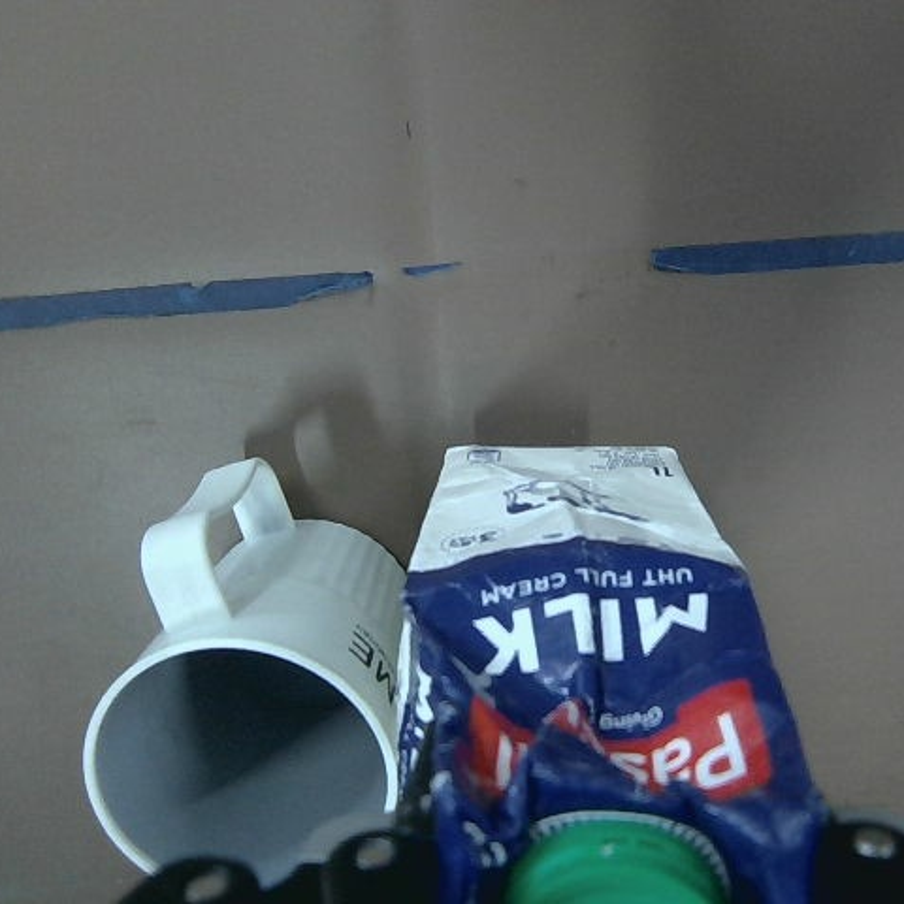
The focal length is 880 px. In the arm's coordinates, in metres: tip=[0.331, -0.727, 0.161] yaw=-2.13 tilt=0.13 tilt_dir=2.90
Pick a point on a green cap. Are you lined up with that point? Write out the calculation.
Green cap: at (609, 872)
Spot straight below the gripper: (551, 519)
Error right in the image ≈ -0.003 m
Error up in the image ≈ 0.011 m, after correcting for the viewing angle (in raw pixels, the point is below the landing spot)
Image right, in the arm's axes = (cos(yaw), sin(yaw)) = (cos(-2.13), sin(-2.13)) = (-0.531, -0.848)
Image up, in the arm's axes = (-sin(yaw), cos(yaw)) = (0.848, -0.531)
Move = error right × image right + error up × image up = -0.003 × (-0.531, -0.848) + 0.011 × (0.848, -0.531) = (0.011, -0.003) m
Target = tip + move = (0.331, -0.727) + (0.011, -0.003) = (0.342, -0.730) m
Distance to move = √(0.011² + (-0.003)²) = 0.011 m
Lined up (within 0.02 m)? 0.011 < 0.02, so yes
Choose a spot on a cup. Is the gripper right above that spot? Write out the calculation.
Cup: at (255, 724)
Spot straight below the gripper: (551, 519)
Error right in the image ≈ -0.105 m
Error up in the image ≈ -0.064 m
Image right, in the arm's axes = (cos(yaw), sin(yaw)) = (cos(-2.13), sin(-2.13)) = (-0.531, -0.848)
Image up, in the arm's axes = (-sin(yaw), cos(yaw)) = (0.848, -0.531)
Move = error right × image right + error up × image up = -0.105 × (-0.531, -0.848) + (-0.064) × (0.848, -0.531) = (0.001, 0.123) m
Target = tip + move = (0.331, -0.727) + (0.001, 0.123) = (0.332, -0.604) m
Distance to move = √(0.001² + 0.123²) = 0.123 m
Lined up (within 0.02 m)? 0.123 ≥ 0.02, so no
